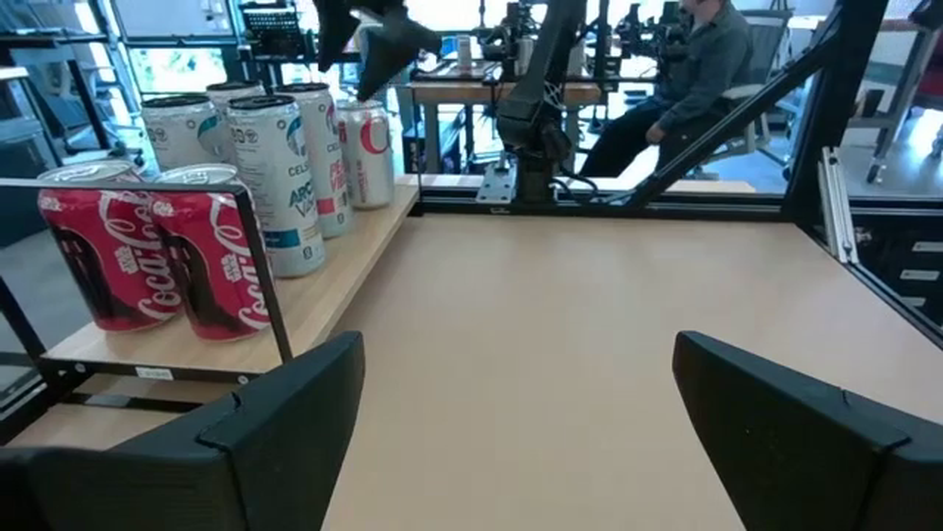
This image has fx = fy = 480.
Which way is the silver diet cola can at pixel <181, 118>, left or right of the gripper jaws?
Left
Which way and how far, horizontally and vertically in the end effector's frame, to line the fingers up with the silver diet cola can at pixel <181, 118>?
257 mm left, 40 mm up
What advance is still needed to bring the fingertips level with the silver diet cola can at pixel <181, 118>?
Around 317 mm
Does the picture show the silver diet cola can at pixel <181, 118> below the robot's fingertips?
No
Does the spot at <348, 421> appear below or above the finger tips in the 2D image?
Below
